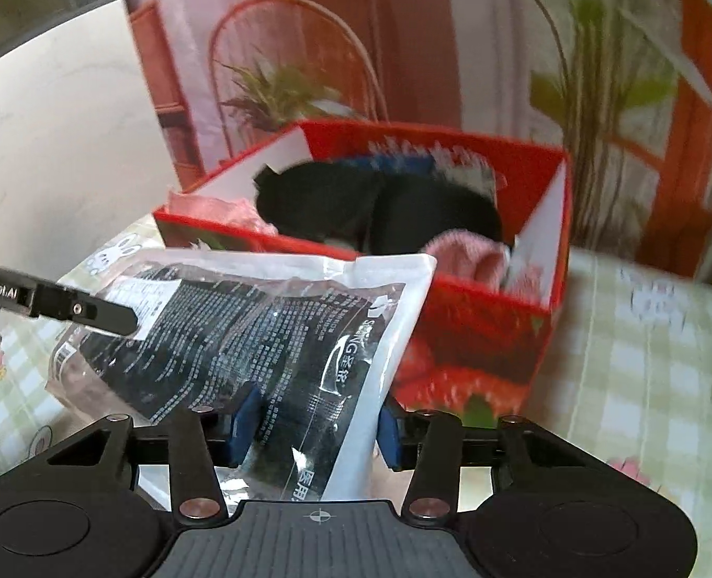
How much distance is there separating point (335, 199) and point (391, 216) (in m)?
0.058

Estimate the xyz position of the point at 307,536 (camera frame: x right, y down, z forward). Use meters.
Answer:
(-0.006, 0.037, 0.050)

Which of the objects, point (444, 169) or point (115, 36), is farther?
point (115, 36)

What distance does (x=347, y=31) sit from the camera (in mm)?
466

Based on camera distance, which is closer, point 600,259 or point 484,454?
point 484,454

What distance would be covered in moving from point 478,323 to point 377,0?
0.454 metres

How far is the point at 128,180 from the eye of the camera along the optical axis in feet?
3.454

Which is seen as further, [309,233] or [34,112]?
[34,112]

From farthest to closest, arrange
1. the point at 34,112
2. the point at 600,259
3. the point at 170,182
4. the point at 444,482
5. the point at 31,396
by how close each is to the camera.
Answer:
the point at 170,182 → the point at 34,112 → the point at 600,259 → the point at 31,396 → the point at 444,482

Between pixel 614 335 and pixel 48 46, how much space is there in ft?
4.608

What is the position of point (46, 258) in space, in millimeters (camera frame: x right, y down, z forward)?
(-990, -109, 973)

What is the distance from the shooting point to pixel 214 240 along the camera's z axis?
0.266 metres

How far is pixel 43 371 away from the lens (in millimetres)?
338

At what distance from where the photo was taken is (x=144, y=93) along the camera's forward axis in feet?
3.129

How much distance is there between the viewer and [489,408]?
0.227m

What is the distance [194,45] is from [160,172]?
554 millimetres

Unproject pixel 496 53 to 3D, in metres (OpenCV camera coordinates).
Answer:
(0.180, -0.289, 0.399)

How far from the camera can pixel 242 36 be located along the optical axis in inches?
22.29

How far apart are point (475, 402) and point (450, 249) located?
3.89 inches

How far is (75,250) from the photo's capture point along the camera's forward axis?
3.392 feet

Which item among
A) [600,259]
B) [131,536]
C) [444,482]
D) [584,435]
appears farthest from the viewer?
[600,259]

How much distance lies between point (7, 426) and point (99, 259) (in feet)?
0.992

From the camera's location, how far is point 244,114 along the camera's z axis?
0.687m
